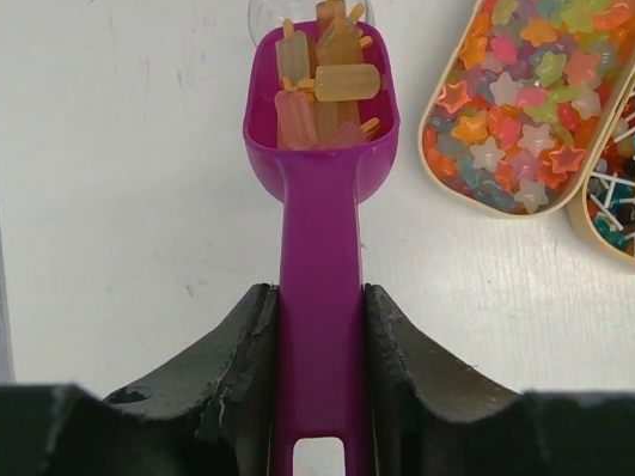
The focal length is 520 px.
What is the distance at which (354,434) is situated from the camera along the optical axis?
0.107 m

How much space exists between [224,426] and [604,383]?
1.136 ft

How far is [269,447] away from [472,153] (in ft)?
0.857

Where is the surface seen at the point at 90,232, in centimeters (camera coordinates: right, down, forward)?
(-18.0, -0.4, 41.5)

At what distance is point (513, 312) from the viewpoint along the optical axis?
348 mm

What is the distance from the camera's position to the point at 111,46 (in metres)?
0.413

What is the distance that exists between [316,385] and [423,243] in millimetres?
260

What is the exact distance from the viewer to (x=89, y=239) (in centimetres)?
41.5

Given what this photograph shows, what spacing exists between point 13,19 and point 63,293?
23.3cm

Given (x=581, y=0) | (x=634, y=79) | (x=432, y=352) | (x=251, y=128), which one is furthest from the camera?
(x=581, y=0)

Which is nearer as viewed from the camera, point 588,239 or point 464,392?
point 464,392

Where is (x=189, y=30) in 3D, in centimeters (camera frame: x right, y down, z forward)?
(-9.8, -16.0, 39.9)

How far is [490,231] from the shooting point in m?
0.352

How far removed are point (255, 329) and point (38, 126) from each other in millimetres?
402

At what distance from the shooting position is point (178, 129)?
400 mm

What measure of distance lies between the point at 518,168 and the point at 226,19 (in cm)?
24.1

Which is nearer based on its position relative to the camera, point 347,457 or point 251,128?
point 347,457

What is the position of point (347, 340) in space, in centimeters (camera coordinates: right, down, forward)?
(0.7, 2.4, 12.0)

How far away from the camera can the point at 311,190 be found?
156 mm

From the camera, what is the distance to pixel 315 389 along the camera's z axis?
113 millimetres

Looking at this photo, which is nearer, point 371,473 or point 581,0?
point 371,473

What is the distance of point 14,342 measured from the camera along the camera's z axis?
0.429 m

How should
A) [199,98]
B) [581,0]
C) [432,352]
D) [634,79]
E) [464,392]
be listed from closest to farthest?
[464,392] → [432,352] → [634,79] → [581,0] → [199,98]
